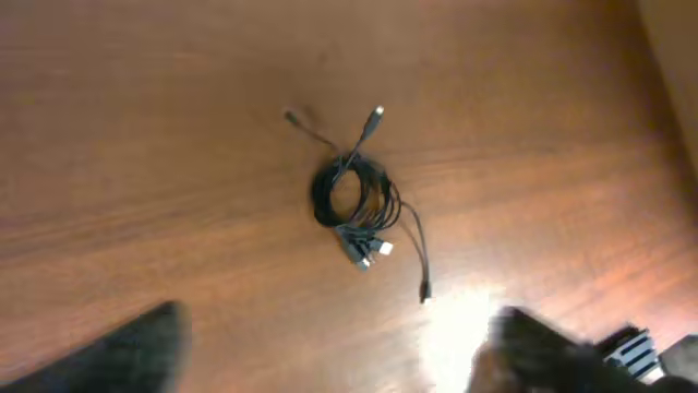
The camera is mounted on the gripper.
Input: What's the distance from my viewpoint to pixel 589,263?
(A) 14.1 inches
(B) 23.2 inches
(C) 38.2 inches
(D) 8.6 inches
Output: B
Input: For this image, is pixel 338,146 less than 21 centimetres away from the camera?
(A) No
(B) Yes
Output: A
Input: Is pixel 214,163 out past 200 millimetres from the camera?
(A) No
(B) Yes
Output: B
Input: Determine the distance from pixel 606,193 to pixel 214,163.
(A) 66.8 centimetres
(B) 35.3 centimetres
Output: A
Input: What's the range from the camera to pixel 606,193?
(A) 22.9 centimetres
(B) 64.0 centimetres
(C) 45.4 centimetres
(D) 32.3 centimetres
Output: B
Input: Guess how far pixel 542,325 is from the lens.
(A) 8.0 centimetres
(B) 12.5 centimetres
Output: A
